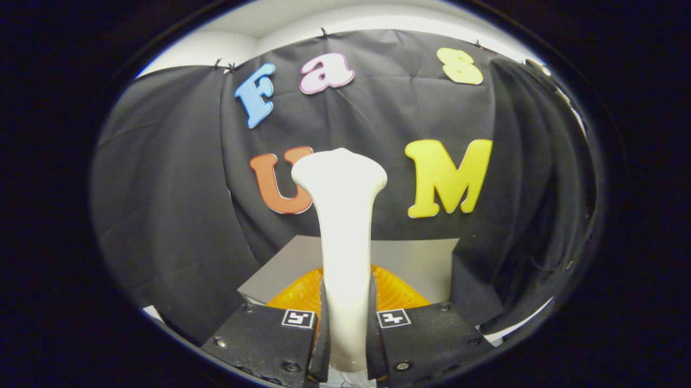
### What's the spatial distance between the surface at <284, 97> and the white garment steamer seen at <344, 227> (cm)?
67.8 cm

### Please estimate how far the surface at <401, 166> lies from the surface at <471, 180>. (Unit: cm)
27.9 cm

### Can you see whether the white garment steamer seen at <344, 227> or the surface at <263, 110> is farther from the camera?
the surface at <263, 110>

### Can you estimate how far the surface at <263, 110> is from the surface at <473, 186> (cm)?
89.1 cm

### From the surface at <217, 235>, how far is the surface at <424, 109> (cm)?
100.4 cm

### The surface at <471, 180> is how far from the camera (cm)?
52.3 cm

